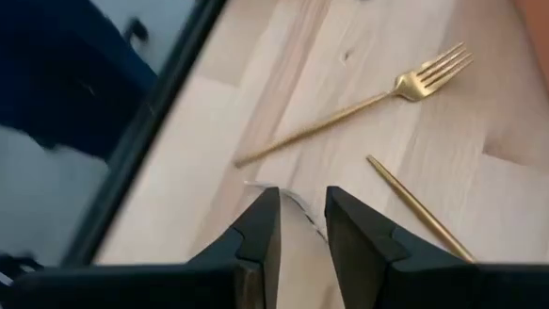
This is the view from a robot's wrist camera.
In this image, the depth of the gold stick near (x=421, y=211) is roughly 20.3 centimetres.
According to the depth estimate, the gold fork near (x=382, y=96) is 23.0 centimetres from the camera.
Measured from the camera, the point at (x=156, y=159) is 24.7 centimetres away.
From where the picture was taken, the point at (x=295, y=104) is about 24.1 centimetres away.
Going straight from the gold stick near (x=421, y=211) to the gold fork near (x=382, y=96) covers 8.7 centimetres.
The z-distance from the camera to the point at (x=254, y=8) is 27.3 centimetres.
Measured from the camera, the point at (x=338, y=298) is 19.8 centimetres away.
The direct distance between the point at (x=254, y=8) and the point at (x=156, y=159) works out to 15.9 centimetres.
